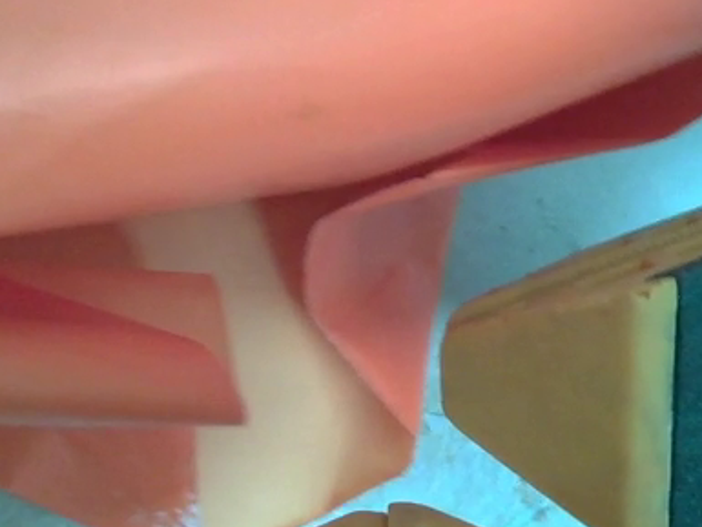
Which has the larger depth value, the spot at pixel (608,336) or the spot at pixel (163,418)?

the spot at pixel (163,418)

Can you estimate how far the spot at pixel (225,506) is from the spot at pixel (163,418)? Measure in inches.

approx. 0.8 in

Is the spot at pixel (682,427) nearer to the camera than the spot at pixel (234,258), or the other way round?

the spot at pixel (682,427)

